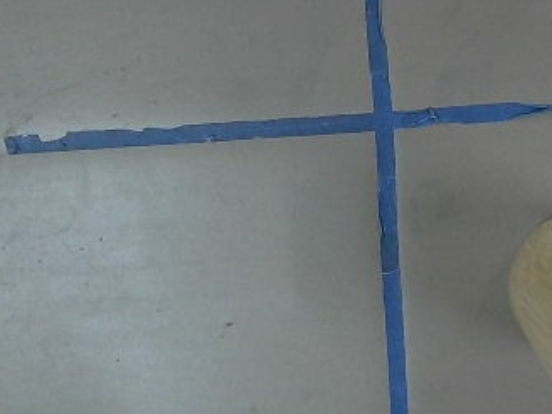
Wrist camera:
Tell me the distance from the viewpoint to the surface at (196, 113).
~427 mm
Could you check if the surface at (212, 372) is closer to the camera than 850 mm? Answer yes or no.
Yes
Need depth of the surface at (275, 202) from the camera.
~431 mm
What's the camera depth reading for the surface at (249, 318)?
~445 mm
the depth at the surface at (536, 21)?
~397 mm
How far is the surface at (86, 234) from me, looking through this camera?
~446 mm
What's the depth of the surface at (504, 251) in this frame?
~422 mm
